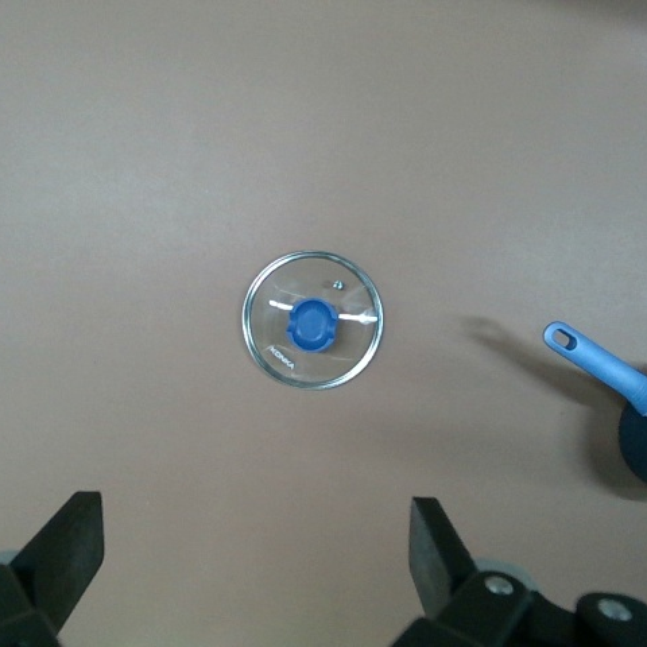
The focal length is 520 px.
the blue lid knob at (310, 330) along-axis offset from fingertips	43.6 cm
hand lateral shift for the blue lid knob at (310, 330)	Right: 3.3 cm
